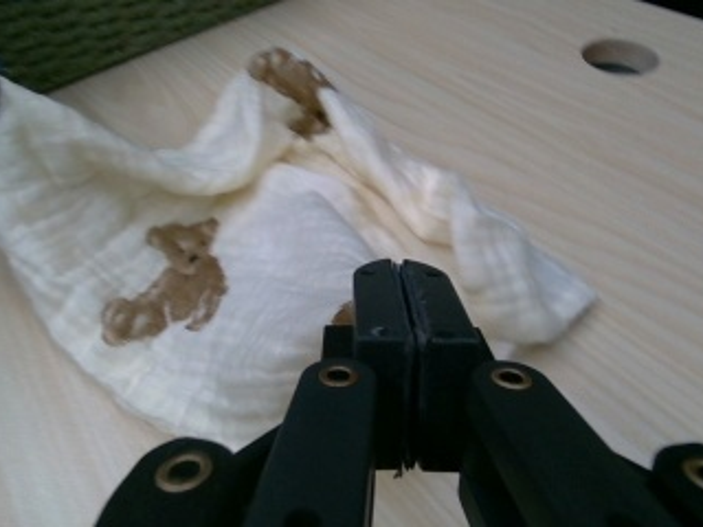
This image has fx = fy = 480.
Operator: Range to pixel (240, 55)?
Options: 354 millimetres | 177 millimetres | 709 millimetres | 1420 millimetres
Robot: 354 millimetres
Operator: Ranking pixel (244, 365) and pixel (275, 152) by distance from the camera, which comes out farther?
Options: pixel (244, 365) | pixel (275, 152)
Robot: pixel (275, 152)
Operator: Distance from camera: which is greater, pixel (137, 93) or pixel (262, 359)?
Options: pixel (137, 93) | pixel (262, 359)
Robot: pixel (137, 93)
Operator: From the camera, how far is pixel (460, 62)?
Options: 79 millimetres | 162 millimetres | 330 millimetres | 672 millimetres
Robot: 330 millimetres
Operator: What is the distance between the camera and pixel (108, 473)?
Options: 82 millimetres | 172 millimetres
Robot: 172 millimetres
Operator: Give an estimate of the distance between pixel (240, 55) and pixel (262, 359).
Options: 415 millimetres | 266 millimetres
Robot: 266 millimetres
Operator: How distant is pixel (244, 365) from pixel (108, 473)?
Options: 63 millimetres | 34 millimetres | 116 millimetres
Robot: 63 millimetres
